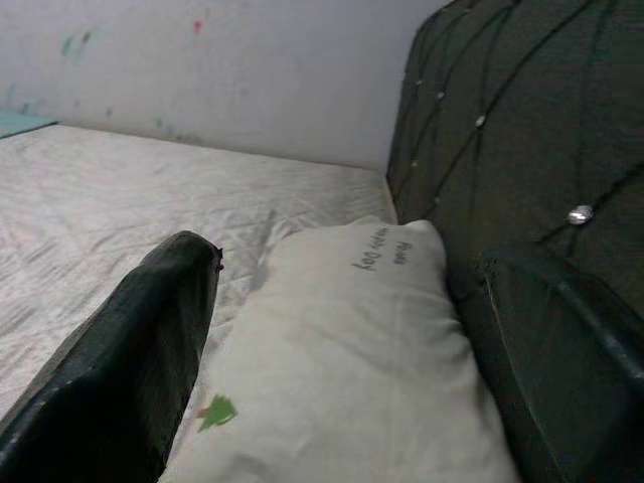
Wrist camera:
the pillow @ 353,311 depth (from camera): 18.5 inches
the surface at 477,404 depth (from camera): 15.0 inches
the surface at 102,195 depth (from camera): 41.2 inches
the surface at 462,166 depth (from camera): 25.9 inches
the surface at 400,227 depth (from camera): 28.1 inches
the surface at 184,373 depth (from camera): 3.2 inches
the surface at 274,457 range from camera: 13.3 inches
